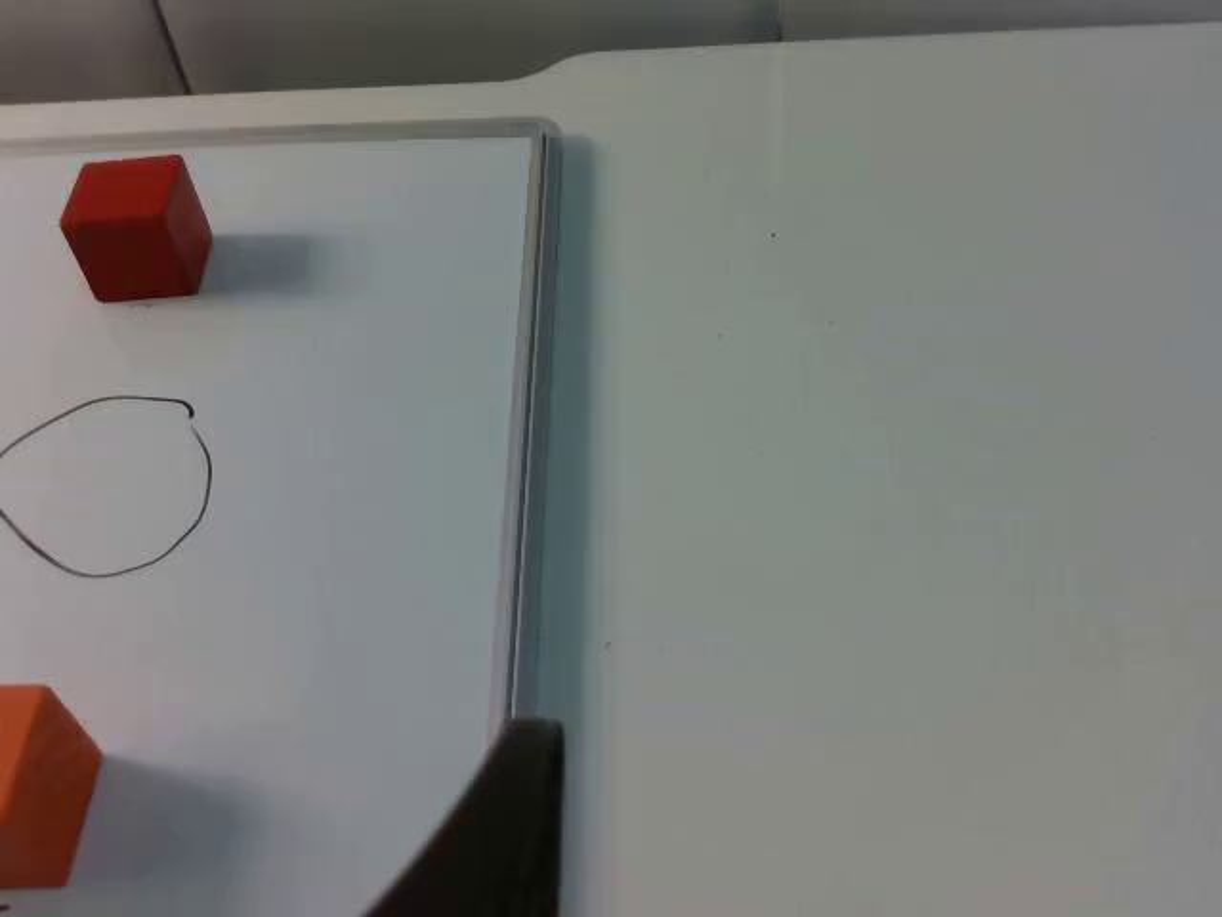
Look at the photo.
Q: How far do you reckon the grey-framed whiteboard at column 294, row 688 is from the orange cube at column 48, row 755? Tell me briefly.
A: About 8.5 cm apart.
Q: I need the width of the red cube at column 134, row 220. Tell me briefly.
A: About 6.7 cm, judging by the image.
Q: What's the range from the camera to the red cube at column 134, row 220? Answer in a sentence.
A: It's about 54.5 cm away.
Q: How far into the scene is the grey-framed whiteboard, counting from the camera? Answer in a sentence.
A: That's 43.4 cm.
